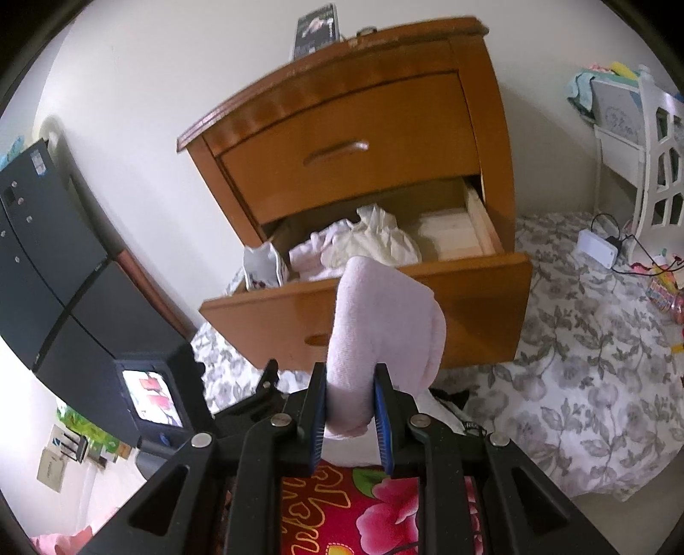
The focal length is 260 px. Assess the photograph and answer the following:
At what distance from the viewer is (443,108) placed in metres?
0.245

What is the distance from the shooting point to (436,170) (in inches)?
12.27

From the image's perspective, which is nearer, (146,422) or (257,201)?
(146,422)

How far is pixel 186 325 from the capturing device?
1.625m

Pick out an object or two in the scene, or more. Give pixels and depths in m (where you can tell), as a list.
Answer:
- pink garment [376, 333]
- open drawer [483, 309]: 0.212 m
- card [314, 30]

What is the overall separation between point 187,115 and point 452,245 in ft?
3.069

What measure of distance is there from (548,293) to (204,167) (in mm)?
686

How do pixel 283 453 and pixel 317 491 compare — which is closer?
pixel 283 453

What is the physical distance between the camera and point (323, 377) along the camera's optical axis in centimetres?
10.7

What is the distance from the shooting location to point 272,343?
1.079 ft

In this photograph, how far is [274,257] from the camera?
399 mm

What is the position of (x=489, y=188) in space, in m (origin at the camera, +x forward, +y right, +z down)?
(0.302, 0.197, -0.156)

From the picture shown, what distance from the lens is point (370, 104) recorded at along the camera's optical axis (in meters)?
0.264

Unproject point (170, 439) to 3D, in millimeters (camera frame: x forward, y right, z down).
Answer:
(143, -131, 103)

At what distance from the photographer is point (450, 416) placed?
0.285m

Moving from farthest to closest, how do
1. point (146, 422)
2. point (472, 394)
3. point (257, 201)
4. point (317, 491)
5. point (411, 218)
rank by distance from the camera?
point (411, 218) → point (257, 201) → point (472, 394) → point (317, 491) → point (146, 422)

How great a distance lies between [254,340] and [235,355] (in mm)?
350

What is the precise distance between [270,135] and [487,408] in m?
0.521
